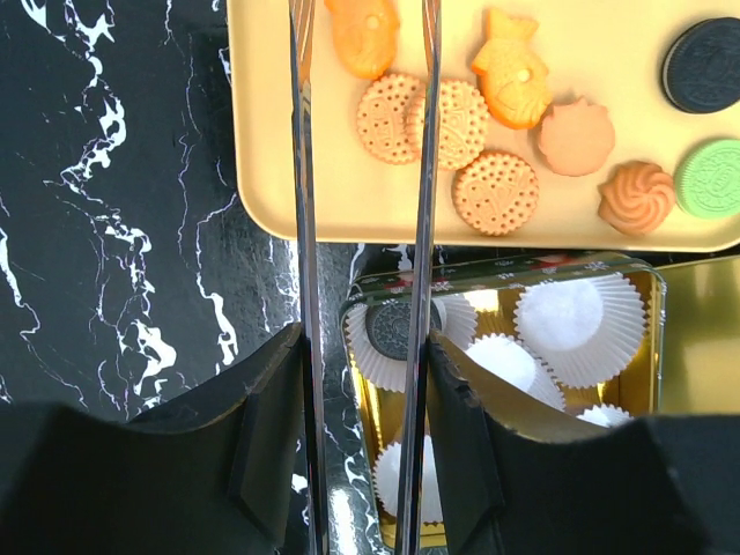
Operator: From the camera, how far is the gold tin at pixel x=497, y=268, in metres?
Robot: About 0.257 m.
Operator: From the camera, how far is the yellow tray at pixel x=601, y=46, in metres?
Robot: About 0.243 m.
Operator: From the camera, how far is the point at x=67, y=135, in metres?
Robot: About 0.276 m.
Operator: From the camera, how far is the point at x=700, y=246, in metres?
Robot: About 0.261 m.
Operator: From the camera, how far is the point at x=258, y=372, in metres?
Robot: About 0.100 m.
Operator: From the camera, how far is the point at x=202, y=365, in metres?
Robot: About 0.316 m.
